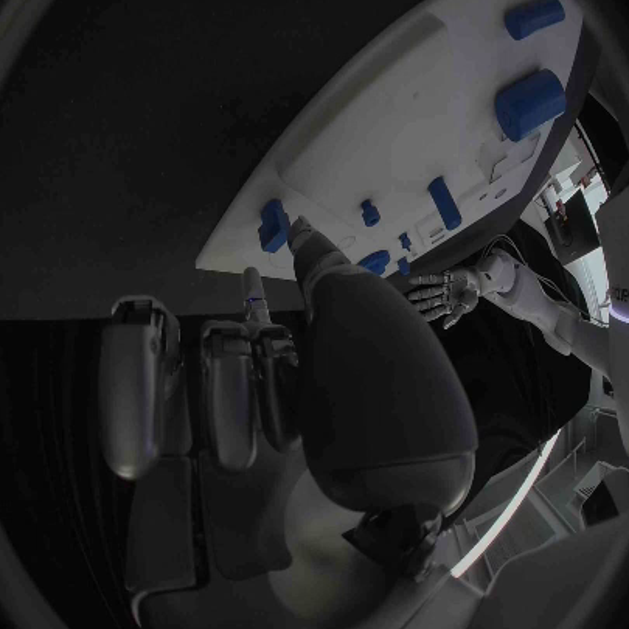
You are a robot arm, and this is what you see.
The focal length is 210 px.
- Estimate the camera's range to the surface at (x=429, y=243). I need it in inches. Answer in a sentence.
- The distance between the lens and the surface at (x=429, y=243) is 12.4 inches.
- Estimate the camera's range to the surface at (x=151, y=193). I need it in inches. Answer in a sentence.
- The distance between the lens and the surface at (x=151, y=193) is 3.7 inches.
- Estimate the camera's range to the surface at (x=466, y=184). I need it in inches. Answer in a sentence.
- The distance between the lens and the surface at (x=466, y=184) is 7.7 inches.
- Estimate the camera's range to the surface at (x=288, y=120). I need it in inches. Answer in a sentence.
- The distance between the lens and the surface at (x=288, y=120) is 3.7 inches.
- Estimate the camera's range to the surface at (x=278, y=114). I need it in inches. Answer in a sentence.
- The distance between the lens and the surface at (x=278, y=114) is 3.6 inches.
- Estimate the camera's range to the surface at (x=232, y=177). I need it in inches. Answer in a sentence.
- The distance between the lens and the surface at (x=232, y=177) is 4.5 inches.
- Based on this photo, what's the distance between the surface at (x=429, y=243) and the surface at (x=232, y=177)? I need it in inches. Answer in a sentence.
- A string stretched from the surface at (x=429, y=243) to the surface at (x=232, y=177) would measure 12.6 inches.
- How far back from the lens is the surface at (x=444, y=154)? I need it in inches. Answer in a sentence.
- The surface at (x=444, y=154) is at a depth of 4.9 inches.
